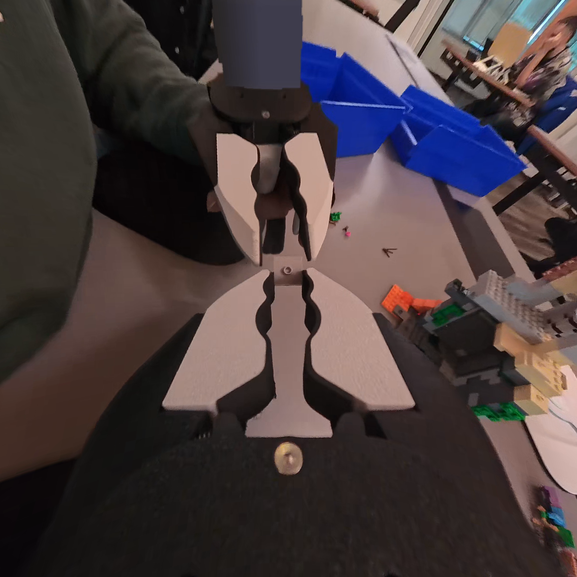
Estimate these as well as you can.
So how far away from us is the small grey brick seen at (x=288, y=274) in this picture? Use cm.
13.5 cm
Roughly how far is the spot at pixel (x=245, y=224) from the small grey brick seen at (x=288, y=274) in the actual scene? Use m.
0.041 m
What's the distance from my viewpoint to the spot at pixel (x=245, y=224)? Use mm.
143 mm
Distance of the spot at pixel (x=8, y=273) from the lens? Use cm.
14.8 cm
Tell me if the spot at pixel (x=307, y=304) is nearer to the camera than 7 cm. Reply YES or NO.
NO
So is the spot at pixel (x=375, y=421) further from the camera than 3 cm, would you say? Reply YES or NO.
YES
